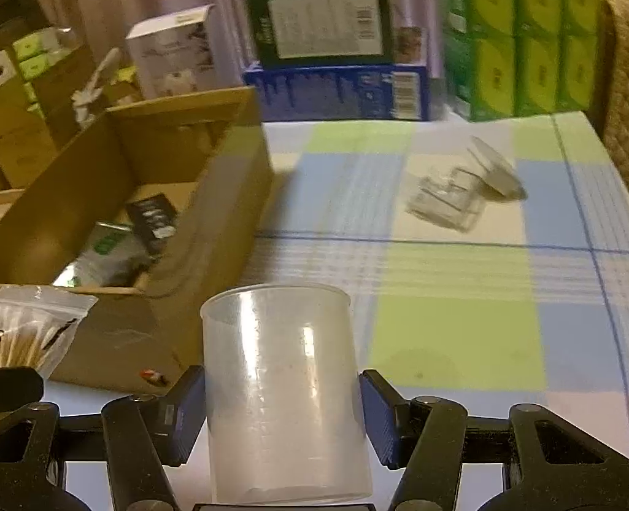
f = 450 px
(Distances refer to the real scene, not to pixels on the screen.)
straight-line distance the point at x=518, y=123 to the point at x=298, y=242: 16.0 in
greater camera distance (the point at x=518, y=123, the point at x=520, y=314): the point at x=518, y=123
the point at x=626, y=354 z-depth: 12.9 in
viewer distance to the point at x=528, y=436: 2.9 in
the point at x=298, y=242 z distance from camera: 19.6 in
